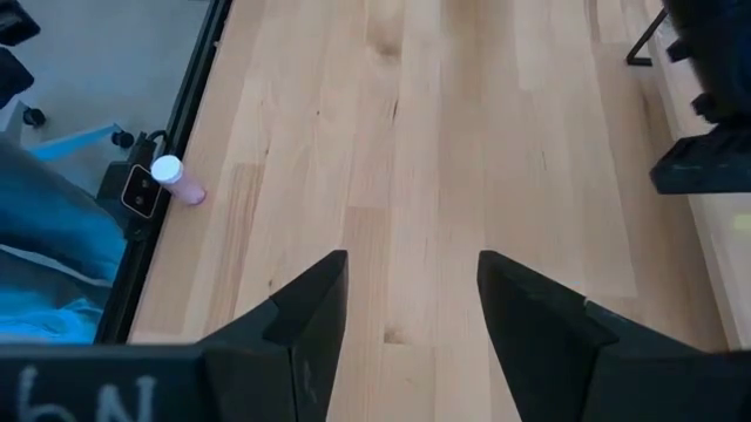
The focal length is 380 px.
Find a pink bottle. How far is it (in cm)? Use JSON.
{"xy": [168, 169], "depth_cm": 34.2}
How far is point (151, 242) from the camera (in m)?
0.38
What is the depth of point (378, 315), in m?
0.35
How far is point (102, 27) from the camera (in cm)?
171.7
